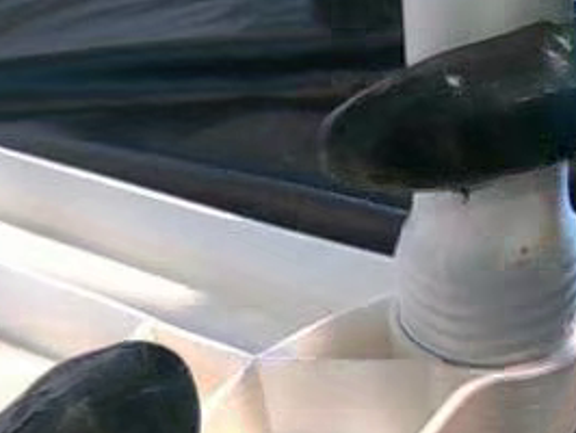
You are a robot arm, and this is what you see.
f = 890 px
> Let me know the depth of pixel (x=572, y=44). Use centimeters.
16.2cm
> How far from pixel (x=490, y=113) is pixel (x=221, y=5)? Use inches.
16.6in
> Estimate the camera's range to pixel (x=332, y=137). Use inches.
7.0in
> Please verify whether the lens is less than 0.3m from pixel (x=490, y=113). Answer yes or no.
Yes
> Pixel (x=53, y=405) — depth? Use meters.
0.078m
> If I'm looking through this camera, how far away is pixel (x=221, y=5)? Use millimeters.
559mm
